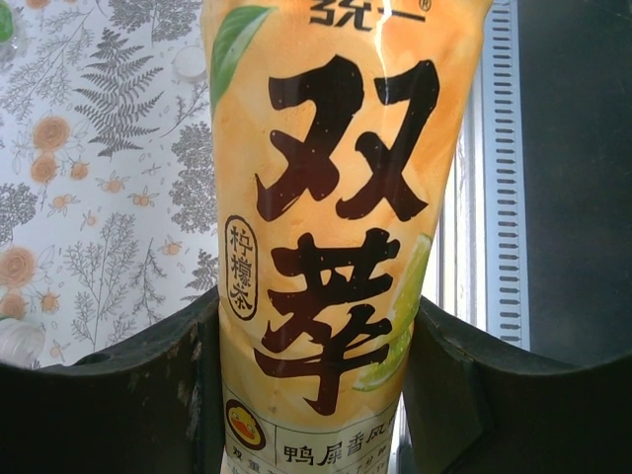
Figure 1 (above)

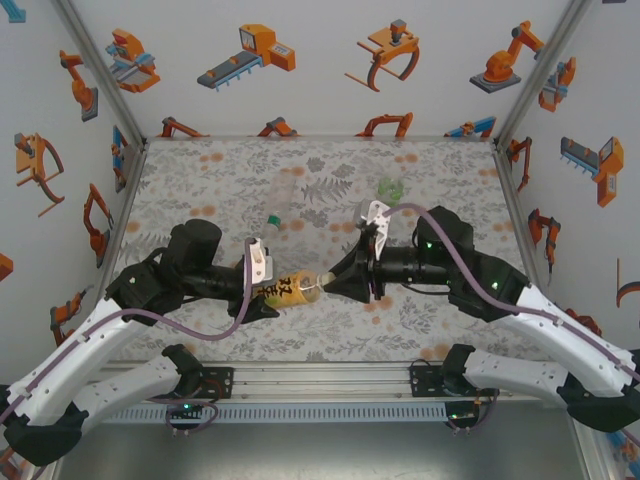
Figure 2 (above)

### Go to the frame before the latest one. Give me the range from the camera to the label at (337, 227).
Roughly 2.8 inches from the viewpoint.

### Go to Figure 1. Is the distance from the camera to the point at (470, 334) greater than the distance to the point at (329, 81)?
Yes

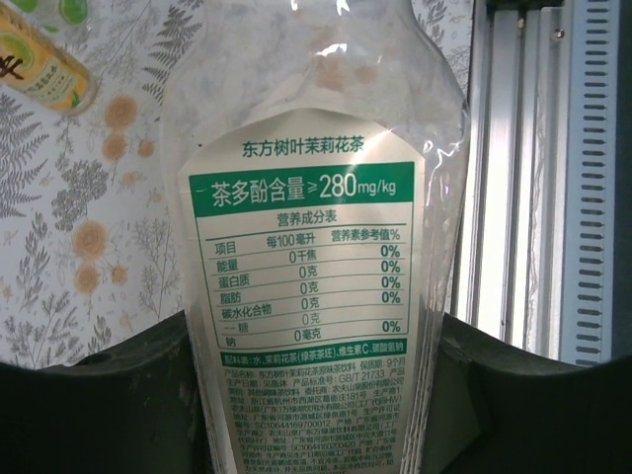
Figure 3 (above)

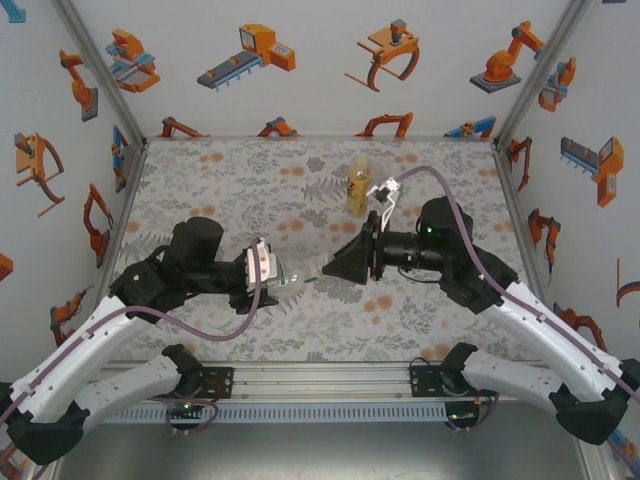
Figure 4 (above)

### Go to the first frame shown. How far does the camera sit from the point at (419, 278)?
It's about 3.5 inches away.

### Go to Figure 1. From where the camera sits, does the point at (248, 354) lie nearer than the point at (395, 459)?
Yes

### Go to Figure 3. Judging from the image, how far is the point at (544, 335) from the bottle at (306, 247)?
They're about 13.6 inches apart.

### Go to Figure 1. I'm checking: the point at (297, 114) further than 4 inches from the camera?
No

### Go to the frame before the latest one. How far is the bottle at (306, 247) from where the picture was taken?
Looks like 2.8 inches.

